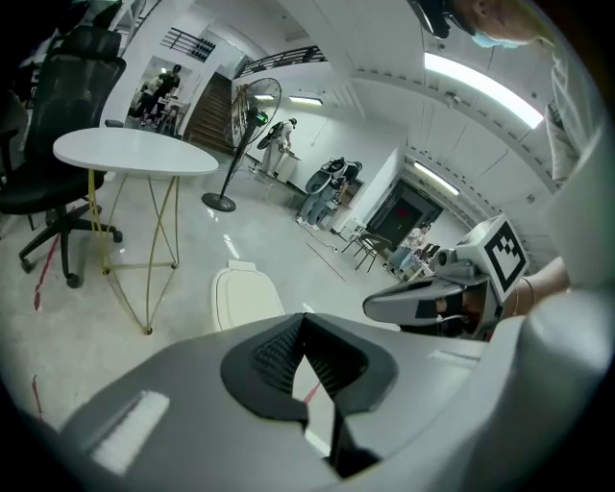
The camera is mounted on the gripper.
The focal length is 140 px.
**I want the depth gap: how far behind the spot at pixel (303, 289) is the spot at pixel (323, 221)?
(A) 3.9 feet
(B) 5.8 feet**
(B)

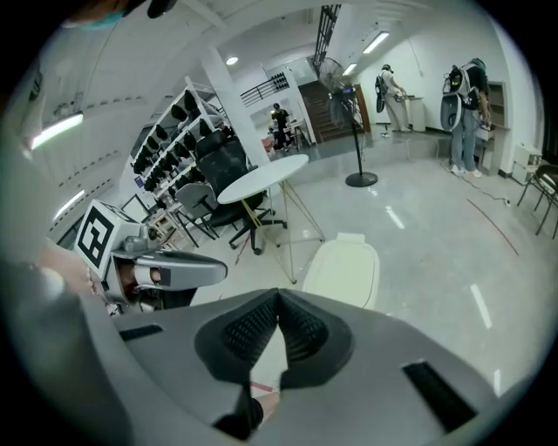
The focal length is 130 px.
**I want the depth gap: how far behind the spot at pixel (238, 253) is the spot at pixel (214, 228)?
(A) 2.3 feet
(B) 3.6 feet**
(A)

